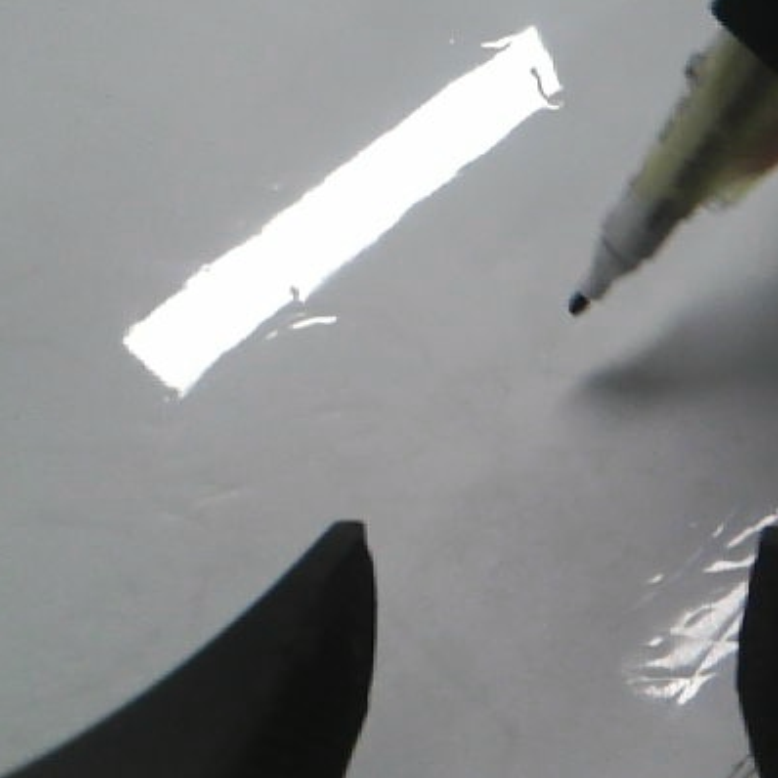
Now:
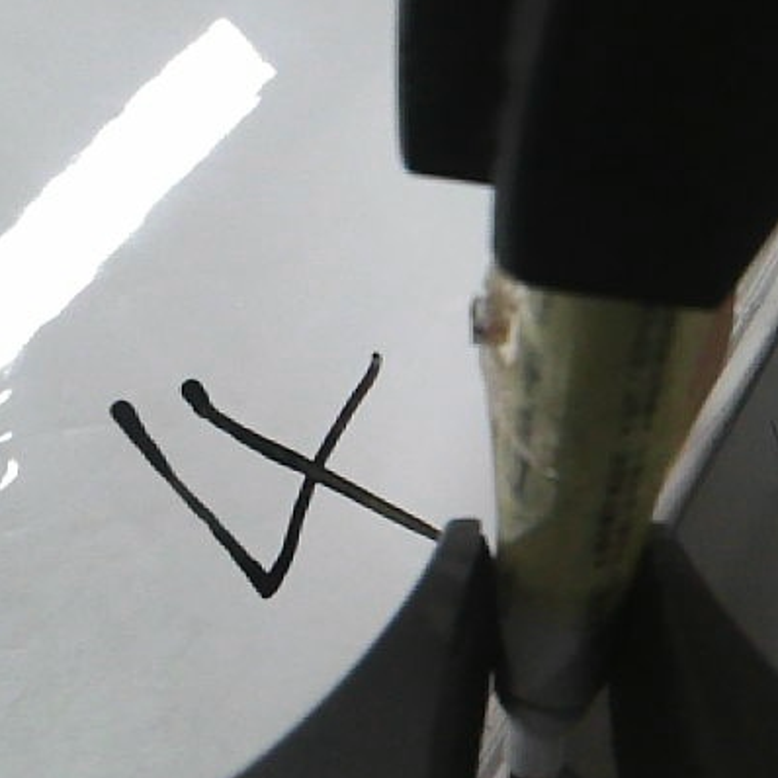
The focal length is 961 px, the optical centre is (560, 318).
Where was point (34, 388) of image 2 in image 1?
[533, 342]
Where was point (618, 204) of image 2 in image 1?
moved
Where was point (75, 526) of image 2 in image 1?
[551, 455]
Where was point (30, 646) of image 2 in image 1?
[512, 537]
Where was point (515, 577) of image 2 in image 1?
moved
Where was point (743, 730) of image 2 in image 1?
on the gripper
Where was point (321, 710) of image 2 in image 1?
on the gripper
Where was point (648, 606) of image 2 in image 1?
on the gripper
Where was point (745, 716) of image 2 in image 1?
on the gripper
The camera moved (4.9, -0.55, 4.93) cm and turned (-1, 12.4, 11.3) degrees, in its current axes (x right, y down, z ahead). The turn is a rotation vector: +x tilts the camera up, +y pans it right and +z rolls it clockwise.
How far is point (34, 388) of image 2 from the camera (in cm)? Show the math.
In image 1: (533, 342)
Lens distortion: small
Corrected for the turn = (533, 342) rotated by (1, -12.4, -11.3) degrees = (325, 352)
Shift in x = 325 − 34 = 291 px
Pixels from centre = 325 − 560 = -235 px
Depth = (focal length × move right − pixels from centre × move ahead) ÷ shift = (961 × 4.9 − (-235) × 4.93) ÷ 291 = (4708.9 − (-1158.55)) ÷ 291 = 5867.45 ÷ 291 = 20.2 cm
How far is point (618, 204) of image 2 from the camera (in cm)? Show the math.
In image 1: it moved, so can't triangulate
Estimated depth ≈ 7.2 cm
